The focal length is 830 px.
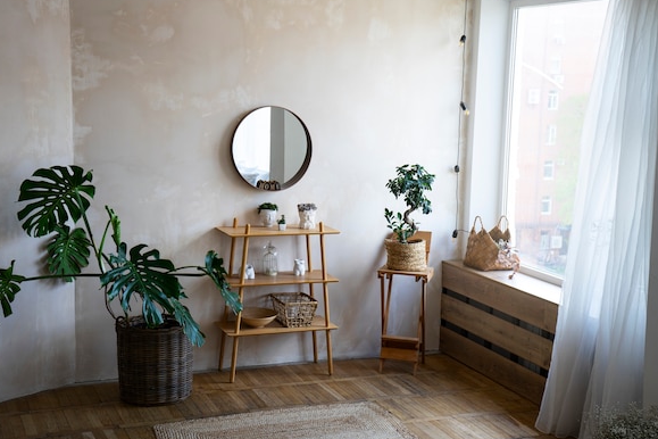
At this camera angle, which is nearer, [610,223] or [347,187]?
[610,223]

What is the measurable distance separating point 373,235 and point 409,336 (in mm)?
747

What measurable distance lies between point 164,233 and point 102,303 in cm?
53

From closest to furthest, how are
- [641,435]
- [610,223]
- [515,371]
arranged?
[641,435] < [610,223] < [515,371]

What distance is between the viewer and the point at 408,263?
5.07 metres

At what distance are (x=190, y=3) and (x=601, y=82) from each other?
230 centimetres

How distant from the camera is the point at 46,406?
4396 millimetres

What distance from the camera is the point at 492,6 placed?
530cm

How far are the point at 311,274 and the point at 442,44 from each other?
1706mm

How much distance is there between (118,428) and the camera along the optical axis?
4150mm

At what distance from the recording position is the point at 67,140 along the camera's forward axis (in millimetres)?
4550

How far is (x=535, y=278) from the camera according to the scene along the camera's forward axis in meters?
5.09

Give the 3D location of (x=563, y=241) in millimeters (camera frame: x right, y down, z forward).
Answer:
(1409, 133, 4989)

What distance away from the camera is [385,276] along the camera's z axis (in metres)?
5.29

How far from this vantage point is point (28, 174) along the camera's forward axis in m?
4.42

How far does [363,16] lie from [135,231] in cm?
191

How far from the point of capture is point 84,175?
456cm

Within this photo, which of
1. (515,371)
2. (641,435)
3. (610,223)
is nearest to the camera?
(641,435)

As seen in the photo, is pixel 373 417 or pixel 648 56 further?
pixel 373 417

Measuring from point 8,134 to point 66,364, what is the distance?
1.34m

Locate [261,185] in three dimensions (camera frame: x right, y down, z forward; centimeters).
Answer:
(-40, -20, 499)

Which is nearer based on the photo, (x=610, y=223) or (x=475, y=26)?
(x=610, y=223)

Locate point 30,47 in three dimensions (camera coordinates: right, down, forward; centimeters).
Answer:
(-158, -91, 435)
